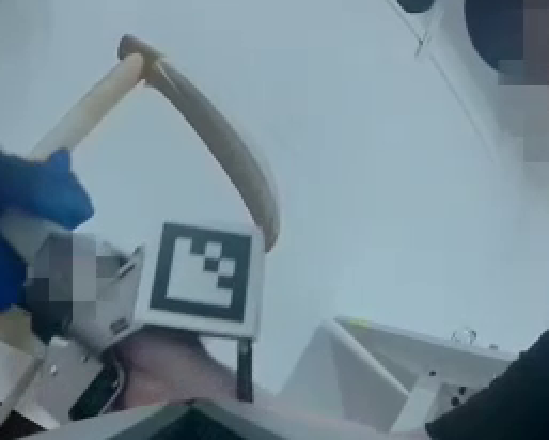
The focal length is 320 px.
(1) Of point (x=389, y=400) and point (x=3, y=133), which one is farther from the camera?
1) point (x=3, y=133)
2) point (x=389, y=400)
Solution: 2
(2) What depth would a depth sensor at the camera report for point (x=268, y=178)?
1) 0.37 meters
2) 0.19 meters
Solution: 1
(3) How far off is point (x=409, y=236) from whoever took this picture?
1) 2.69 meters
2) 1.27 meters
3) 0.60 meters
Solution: 2
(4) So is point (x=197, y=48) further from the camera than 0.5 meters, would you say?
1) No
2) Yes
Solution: 2
